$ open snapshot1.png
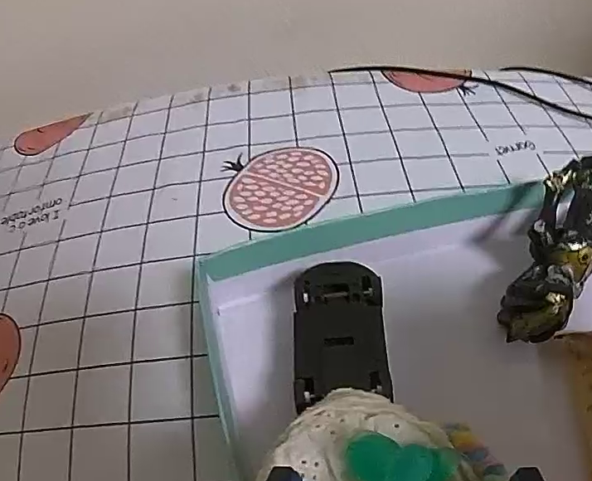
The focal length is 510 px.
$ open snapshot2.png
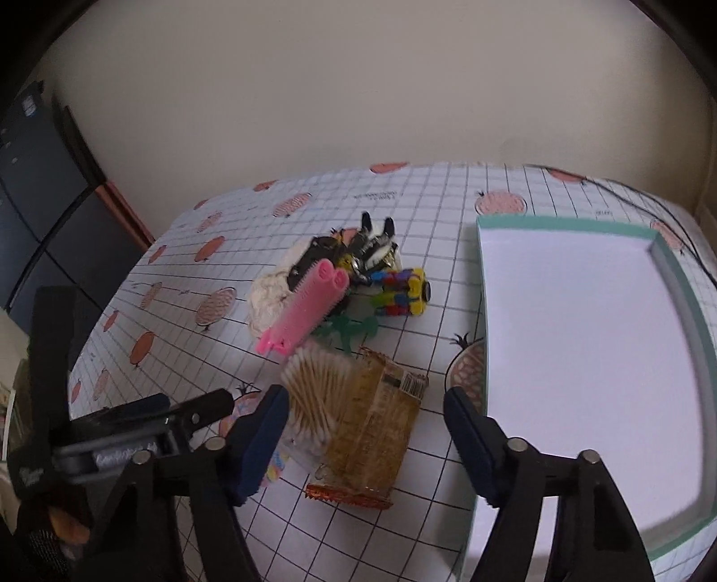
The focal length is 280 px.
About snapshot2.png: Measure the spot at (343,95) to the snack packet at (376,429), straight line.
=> approx. 533 millimeters
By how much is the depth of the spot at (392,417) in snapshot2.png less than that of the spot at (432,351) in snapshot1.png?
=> 39 millimeters
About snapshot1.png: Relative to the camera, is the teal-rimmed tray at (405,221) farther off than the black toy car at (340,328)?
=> yes
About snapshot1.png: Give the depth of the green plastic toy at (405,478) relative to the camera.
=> approx. 126 millimeters
